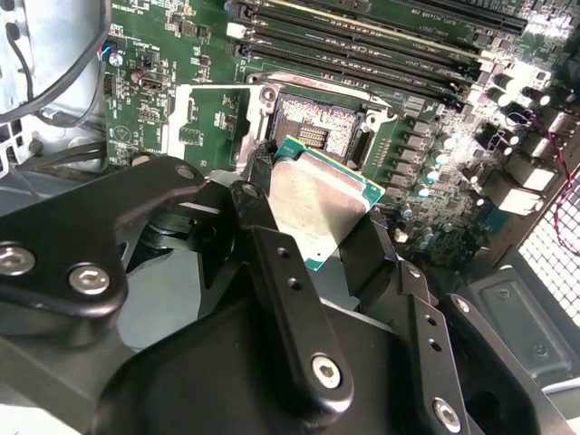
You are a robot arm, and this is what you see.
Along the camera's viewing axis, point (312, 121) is 9.6 in out.
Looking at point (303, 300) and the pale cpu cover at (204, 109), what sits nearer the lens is point (303, 300).
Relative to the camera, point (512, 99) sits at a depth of 9.3 in.
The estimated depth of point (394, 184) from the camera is 10.6 in.
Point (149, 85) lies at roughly 8.8 in from the camera.
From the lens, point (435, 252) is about 12.2 in away.
